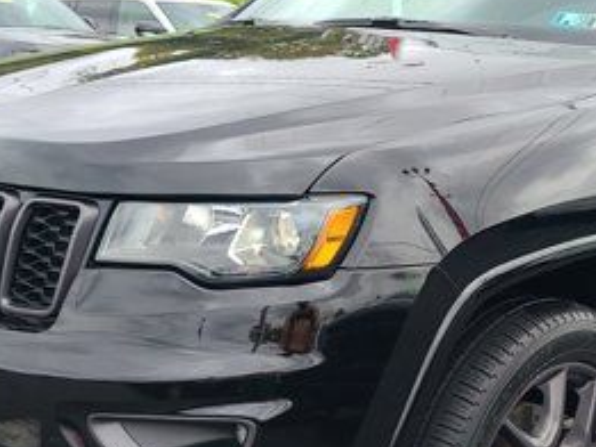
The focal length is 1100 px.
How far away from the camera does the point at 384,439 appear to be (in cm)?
185

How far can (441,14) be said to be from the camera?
2990 mm

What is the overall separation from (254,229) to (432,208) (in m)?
0.31

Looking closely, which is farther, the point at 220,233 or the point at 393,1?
the point at 393,1

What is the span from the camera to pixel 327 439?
70.6 inches

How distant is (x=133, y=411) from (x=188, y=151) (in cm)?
44

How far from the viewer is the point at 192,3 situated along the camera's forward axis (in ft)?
45.2

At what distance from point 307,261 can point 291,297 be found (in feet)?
0.22

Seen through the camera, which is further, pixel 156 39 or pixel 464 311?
pixel 156 39

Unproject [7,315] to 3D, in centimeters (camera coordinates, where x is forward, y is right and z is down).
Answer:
(194, -48, 16)

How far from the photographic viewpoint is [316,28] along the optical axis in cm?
314

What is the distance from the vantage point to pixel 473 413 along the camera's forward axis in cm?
197

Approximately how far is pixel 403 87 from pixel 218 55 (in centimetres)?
64

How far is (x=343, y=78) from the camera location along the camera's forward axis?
2288 millimetres

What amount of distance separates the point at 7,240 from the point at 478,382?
86 cm

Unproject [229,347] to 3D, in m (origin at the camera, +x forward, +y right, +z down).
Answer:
(1.76, -0.11, 0.20)

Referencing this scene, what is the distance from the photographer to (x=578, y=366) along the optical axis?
87.1 inches

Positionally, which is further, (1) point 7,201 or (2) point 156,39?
(2) point 156,39

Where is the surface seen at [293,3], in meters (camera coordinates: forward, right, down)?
(3.58, -0.01, -0.70)

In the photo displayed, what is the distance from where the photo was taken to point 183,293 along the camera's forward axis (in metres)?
1.81

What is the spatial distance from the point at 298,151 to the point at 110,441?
1.84ft
